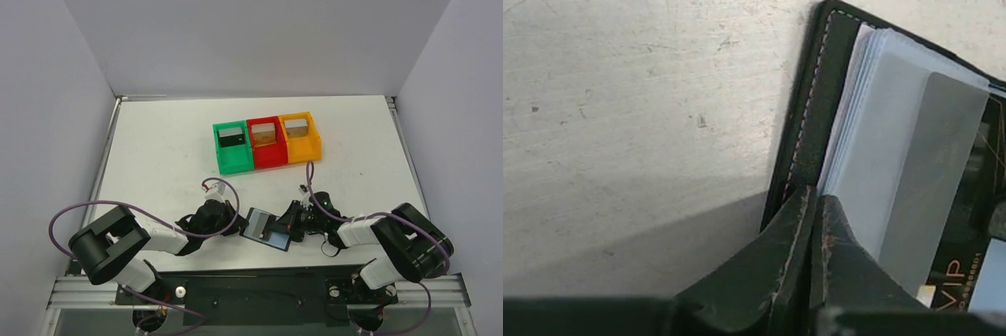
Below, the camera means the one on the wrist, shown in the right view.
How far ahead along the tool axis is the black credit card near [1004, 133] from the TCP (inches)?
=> 1.9 in
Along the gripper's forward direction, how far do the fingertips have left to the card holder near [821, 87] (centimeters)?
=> 2.4 cm
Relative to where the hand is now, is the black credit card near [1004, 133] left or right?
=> right
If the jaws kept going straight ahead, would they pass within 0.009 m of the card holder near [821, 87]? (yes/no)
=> no
